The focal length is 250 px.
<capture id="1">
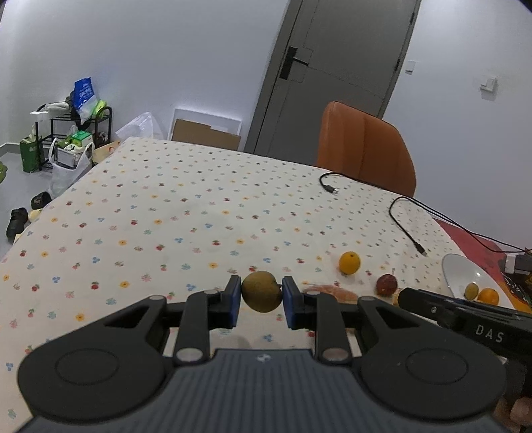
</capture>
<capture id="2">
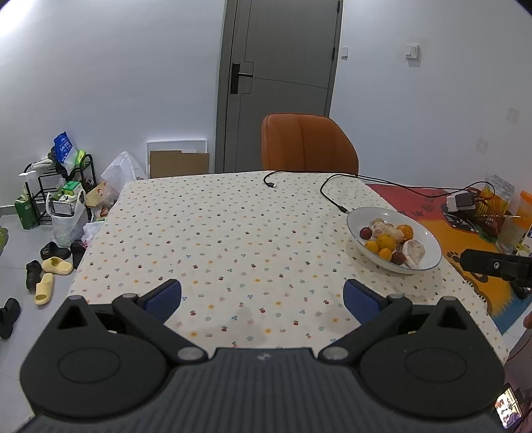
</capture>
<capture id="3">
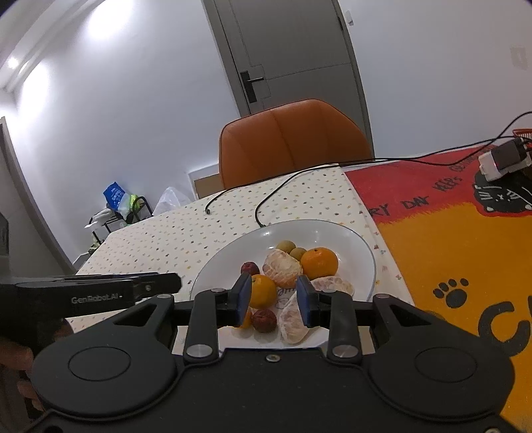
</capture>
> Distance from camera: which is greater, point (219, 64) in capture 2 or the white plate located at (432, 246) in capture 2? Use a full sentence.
Of point (219, 64) in capture 2 and the white plate located at (432, 246) in capture 2, the one sitting further away is point (219, 64) in capture 2.
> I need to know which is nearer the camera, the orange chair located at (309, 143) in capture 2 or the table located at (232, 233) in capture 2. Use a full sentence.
Comparing how far the orange chair located at (309, 143) in capture 2 and the table located at (232, 233) in capture 2 are from the camera, the nearer is the table.
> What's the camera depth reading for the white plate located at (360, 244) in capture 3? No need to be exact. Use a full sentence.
Looking through the camera, the white plate located at (360, 244) in capture 3 is about 27 cm away.
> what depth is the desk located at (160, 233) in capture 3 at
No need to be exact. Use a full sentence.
The scene depth at the desk located at (160, 233) in capture 3 is 54 cm.
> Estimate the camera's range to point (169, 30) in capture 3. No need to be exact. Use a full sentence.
Point (169, 30) in capture 3 lies at roughly 128 cm from the camera.
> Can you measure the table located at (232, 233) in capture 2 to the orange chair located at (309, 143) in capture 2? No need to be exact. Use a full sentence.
Measured point to point, the table located at (232, 233) in capture 2 and the orange chair located at (309, 143) in capture 2 are 61 cm apart.
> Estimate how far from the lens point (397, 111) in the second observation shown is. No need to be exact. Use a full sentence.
Point (397, 111) in the second observation shown is at a depth of 112 cm.
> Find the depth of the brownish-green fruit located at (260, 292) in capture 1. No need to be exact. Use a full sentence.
From where the picture was taken, the brownish-green fruit located at (260, 292) in capture 1 is about 13 cm away.
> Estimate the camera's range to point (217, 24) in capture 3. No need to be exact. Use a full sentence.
The range from the camera to point (217, 24) in capture 3 is 128 cm.
